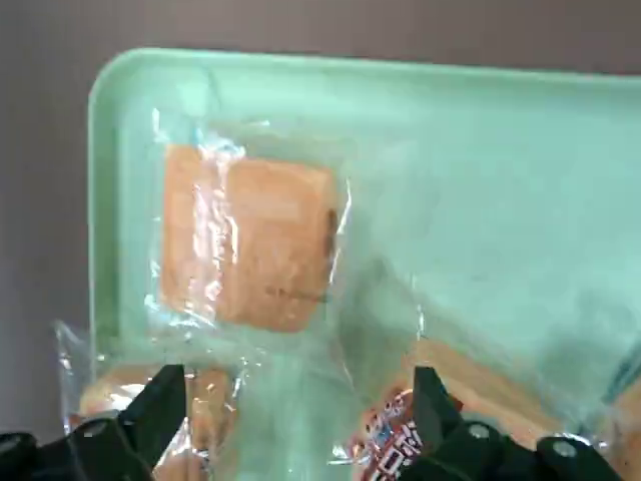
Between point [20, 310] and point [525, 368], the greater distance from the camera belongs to point [20, 310].
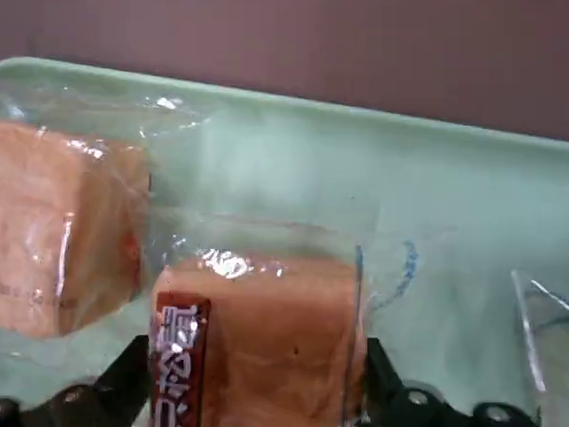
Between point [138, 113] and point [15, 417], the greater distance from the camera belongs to point [138, 113].
